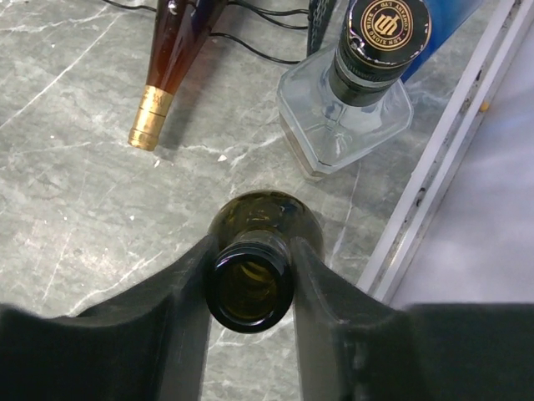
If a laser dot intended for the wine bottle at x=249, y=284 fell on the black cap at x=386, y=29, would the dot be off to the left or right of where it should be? Right.
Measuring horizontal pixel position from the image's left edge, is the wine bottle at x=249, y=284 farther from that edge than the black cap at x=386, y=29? No.
